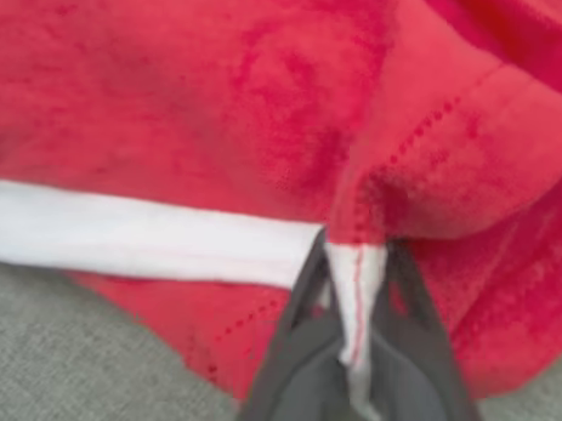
- distance from the shorts located at (x=223, y=56) to the point at (x=217, y=229): 3.5 cm
- the shorts located at (x=223, y=56) camera range: 11.0 cm
- camera-nearest of the point at (x=397, y=33) and the point at (x=55, y=124): the point at (x=397, y=33)
- camera range to the point at (x=535, y=53): 11.9 cm
- the point at (x=77, y=420) distance from the point at (x=414, y=363): 8.1 cm
- the point at (x=217, y=229) depth value: 12.5 cm
